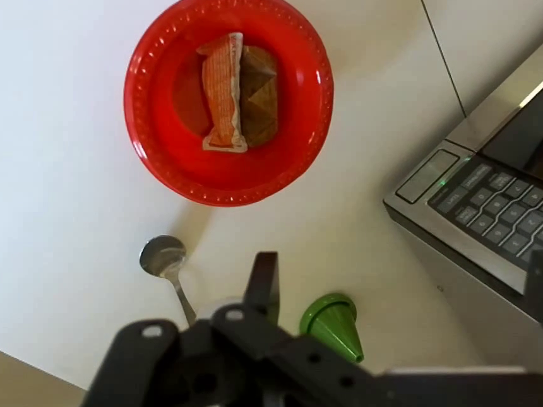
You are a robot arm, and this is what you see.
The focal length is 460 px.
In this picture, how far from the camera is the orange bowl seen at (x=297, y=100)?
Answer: ~35.8 cm.
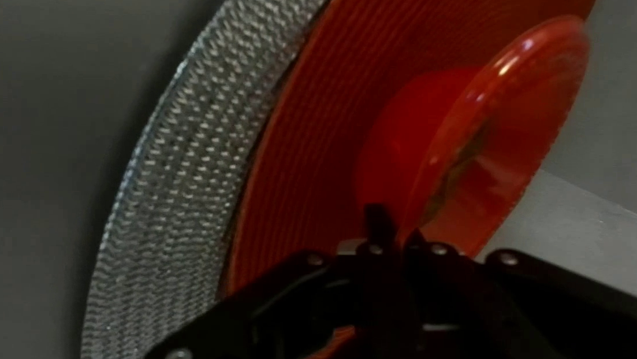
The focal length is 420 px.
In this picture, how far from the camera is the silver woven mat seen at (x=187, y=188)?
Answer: ~13.5 cm.
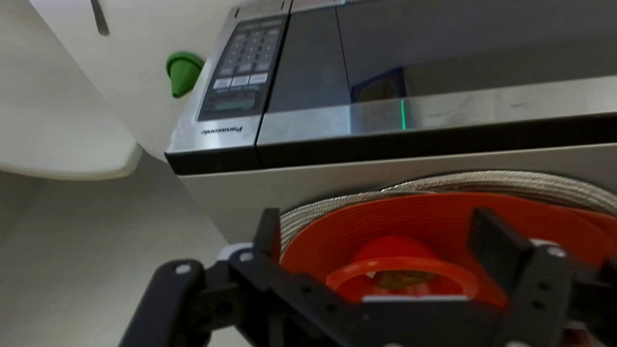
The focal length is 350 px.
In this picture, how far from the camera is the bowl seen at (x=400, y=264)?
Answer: ~30.4 cm.
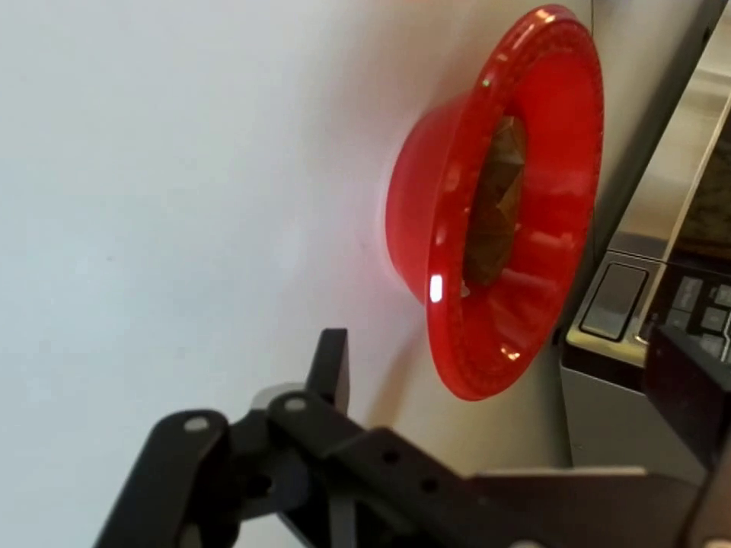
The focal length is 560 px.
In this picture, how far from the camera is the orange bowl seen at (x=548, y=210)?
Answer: ~26.7 cm.
